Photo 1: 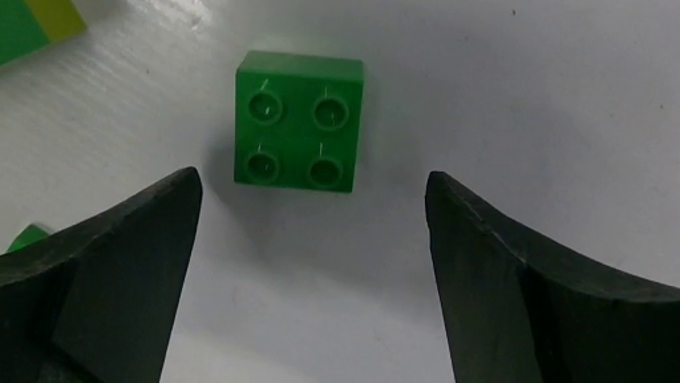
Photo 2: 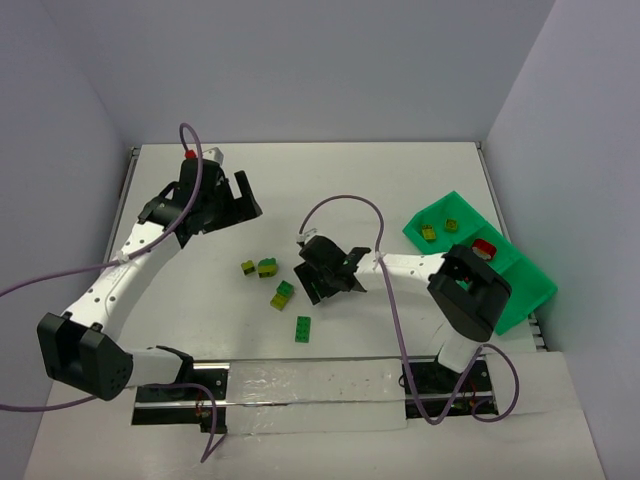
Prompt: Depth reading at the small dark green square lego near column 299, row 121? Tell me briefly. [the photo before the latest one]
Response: Approximately 13.0 centimetres.

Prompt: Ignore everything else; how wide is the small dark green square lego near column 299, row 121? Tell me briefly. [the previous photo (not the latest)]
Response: Roughly 3.1 centimetres.

